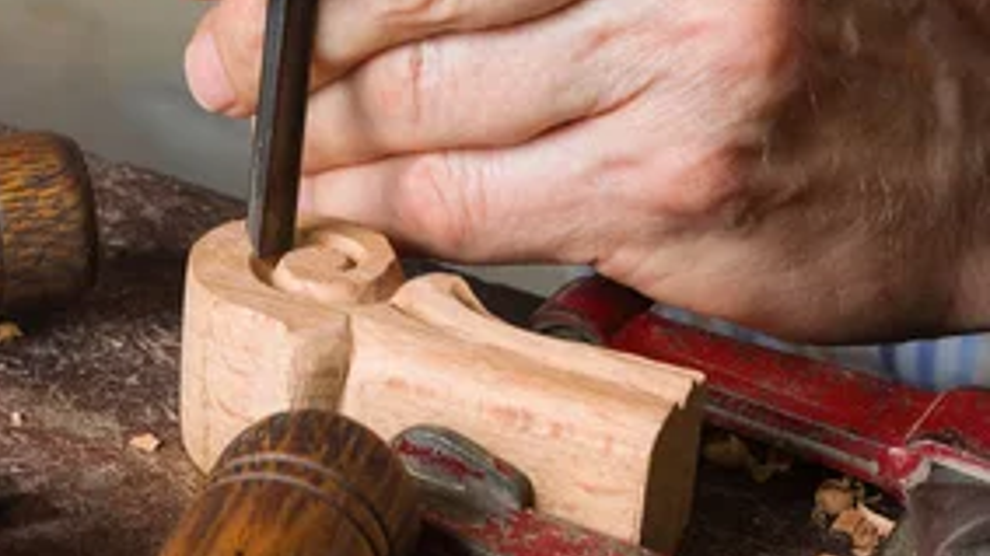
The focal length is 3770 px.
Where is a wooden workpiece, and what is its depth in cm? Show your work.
Position in the image: (435, 375)
Edges: (187, 295), (694, 463)
Apparent span = √((694 - 187)² + (463 - 295)²) = 534 px
Physical span ≈ 8.0 cm
Depth = focal length × physical span / apparent span = 3770 × 8.0 / 534 = 56.5 cm
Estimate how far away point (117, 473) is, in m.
0.580
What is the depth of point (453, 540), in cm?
54.7
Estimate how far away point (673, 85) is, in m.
0.611
